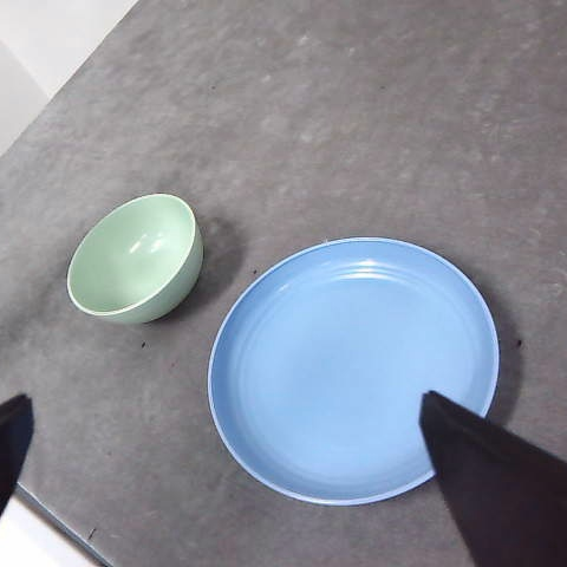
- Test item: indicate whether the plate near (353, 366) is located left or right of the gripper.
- Right
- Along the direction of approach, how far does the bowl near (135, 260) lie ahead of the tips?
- 41.8 centimeters
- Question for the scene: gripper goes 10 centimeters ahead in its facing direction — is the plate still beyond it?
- Yes
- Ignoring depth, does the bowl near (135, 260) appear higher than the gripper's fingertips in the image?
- Yes
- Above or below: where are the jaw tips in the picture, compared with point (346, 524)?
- Above
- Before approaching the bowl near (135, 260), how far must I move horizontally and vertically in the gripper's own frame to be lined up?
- Left by 9.5 centimeters and down by 10.6 centimeters
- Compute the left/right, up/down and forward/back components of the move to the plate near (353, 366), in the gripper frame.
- Right by 9.0 centimeters, down by 12.2 centimeters and forward by 22.9 centimeters
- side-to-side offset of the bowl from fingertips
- Left by 9.5 centimeters
